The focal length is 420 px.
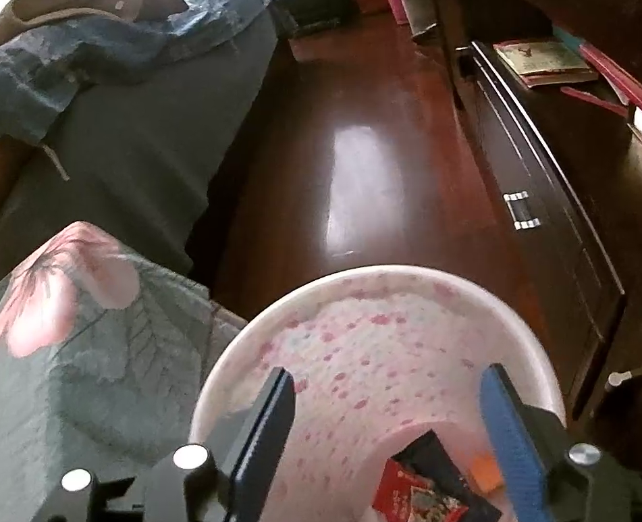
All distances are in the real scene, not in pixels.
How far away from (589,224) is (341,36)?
225.9 cm

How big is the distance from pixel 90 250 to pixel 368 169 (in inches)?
37.20

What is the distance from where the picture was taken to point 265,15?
60.77 inches

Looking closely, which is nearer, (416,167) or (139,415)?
(139,415)

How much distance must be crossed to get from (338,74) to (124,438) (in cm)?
179.9

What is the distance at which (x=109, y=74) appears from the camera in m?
0.67

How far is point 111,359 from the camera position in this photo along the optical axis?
0.27 meters

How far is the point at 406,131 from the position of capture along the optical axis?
1242 millimetres

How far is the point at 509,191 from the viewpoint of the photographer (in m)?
0.68

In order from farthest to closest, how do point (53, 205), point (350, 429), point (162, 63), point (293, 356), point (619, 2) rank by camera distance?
1. point (162, 63)
2. point (53, 205)
3. point (350, 429)
4. point (293, 356)
5. point (619, 2)

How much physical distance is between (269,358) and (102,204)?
53.0cm

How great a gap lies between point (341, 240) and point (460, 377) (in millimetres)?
706

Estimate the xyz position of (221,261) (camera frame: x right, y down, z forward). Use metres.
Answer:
(-0.271, 0.001, 1.109)

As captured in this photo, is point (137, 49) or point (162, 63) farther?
point (162, 63)

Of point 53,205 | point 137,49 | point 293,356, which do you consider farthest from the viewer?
point 137,49

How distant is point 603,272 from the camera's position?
287mm

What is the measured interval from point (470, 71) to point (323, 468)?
72.4 cm

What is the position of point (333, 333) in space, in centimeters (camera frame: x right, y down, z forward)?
(0.9, 5.4, 31.0)

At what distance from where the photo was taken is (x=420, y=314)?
0.930 ft

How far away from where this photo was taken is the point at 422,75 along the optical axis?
4.895ft

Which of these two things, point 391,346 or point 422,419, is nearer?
point 391,346

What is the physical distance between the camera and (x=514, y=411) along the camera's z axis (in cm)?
8.3

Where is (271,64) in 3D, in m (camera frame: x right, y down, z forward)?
(-0.241, -0.842, 1.649)
